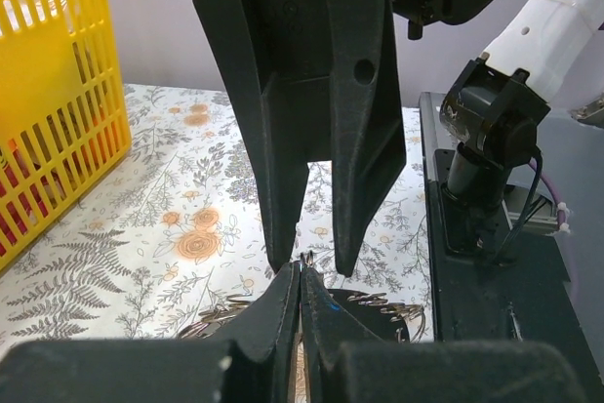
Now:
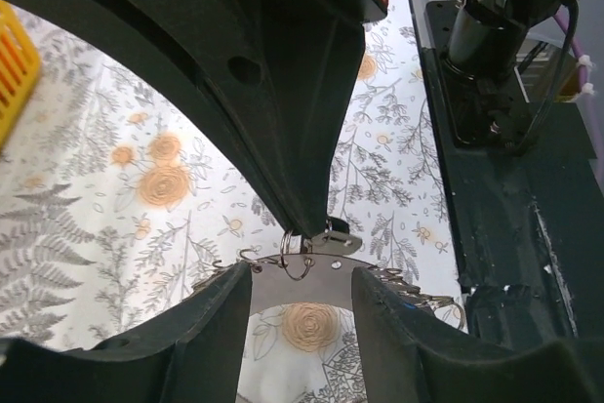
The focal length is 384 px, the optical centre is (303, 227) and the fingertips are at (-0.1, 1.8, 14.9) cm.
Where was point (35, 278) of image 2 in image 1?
[73, 295]
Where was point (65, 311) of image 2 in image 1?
[88, 325]
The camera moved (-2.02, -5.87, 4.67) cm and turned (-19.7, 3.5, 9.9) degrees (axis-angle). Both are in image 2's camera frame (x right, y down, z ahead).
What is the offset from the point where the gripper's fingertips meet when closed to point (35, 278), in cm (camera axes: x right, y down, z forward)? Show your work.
Match in image 1: (73, 295)
Lens distortion: small
Corrected for the turn = (73, 295) rotated by (19.7, -3.5, -9.9) degrees = (49, 204)
Parallax in y = 204 - 278 = -74 px
Pixels from centre = 204 - 227 = -23 px
Depth = (focal length * move down - pixels from centre * move ahead) / parallax = (384 * (-5.87) - (-23) * 4.67) / (-74) = (-2254.08 - (-107.41)) / (-74) = -2146.67 / (-74) = 29.0 cm
Right of the camera ≈ -20.6 cm
Down from the camera ≈ 3.9 cm
From the fingertips = (right, down, depth) - fingertips = (-20.6, 3.9, 29.0) - (-0.1, 1.8, 14.9) = (-20.5, 2.1, 14.1) cm
Between the fingers? no
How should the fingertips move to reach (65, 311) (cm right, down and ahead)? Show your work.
Match in image 1: (88, 325)
Lens distortion: small
Corrected for the turn = (88, 325) rotated by (19.7, -3.5, -9.9) degrees = (75, 230)
Parallax in y = 230 - 311 = -81 px
Pixels from centre = 230 - 227 = 3 px
Depth = (focal length * move down - pixels from centre * move ahead) / parallax = (384 * (-5.87) - 3 * 4.67) / (-81) = (-2254.08 - 14.01) / (-81) = -2268.09 / (-81) = 28.0 cm
Right of the camera ≈ -17.6 cm
Down from the camera ≈ 6.2 cm
From the fingertips = (right, down, depth) - fingertips = (-17.6, 6.2, 28.0) - (-0.1, 1.8, 14.9) = (-17.5, 4.4, 13.1) cm
Between the fingers? no
